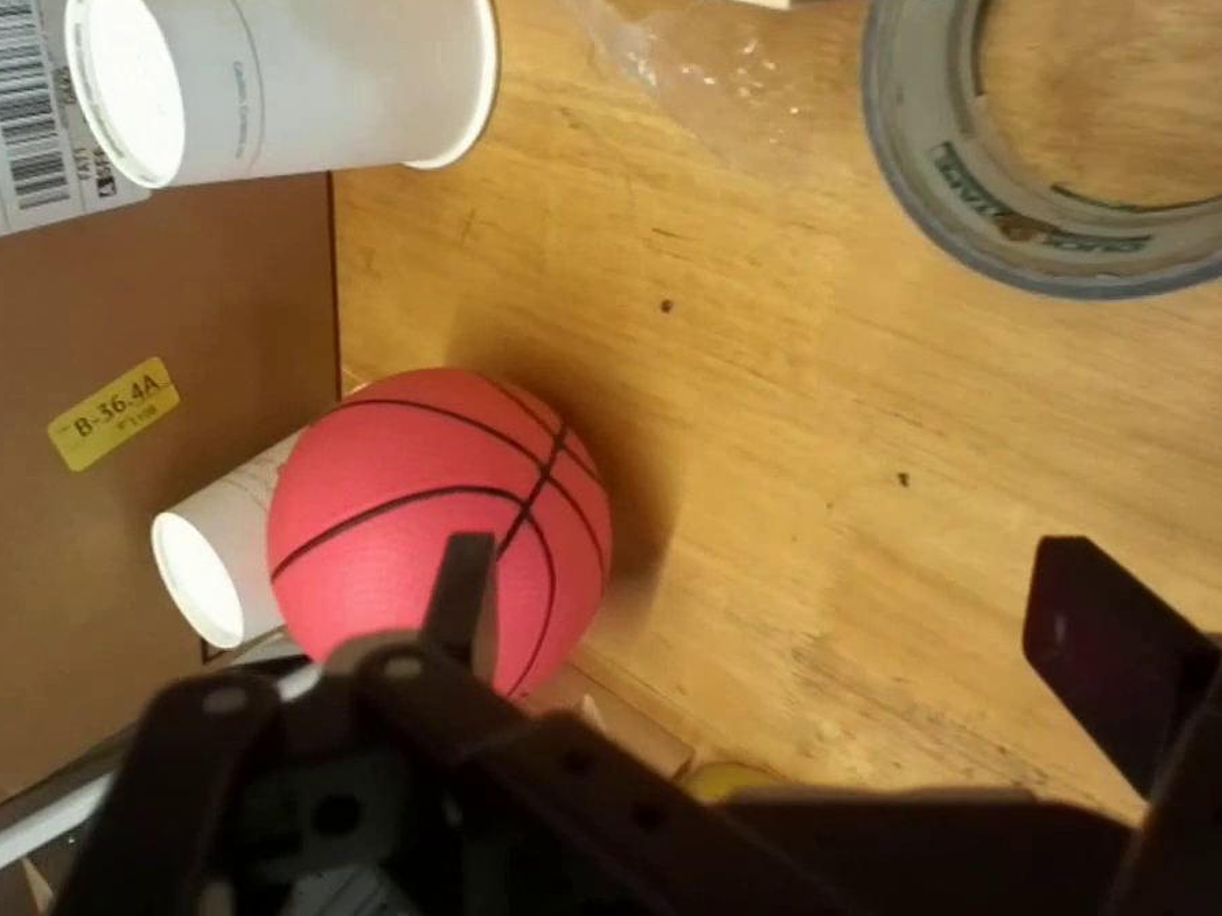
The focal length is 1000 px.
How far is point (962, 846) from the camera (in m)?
0.090
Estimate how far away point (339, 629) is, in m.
0.306
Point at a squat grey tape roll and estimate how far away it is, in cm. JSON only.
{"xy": [921, 111], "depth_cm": 21.3}
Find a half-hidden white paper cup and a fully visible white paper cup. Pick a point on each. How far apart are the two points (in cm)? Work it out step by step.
Half-hidden white paper cup: pixel (231, 535), depth ≈ 37.4 cm
Fully visible white paper cup: pixel (286, 62), depth ≈ 28.7 cm
Offset in the image plane ≈ 15.2 cm
Depth offset = 37.4 - 28.7 = 8.7 cm
Distance = sqrt(offset in the image plane^2 + depth offset^2) = sqrt(15.2^2 + 8.7^2) = 17.5 cm
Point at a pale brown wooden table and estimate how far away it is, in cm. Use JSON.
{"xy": [792, 369], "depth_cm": 30.4}
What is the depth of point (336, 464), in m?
0.306
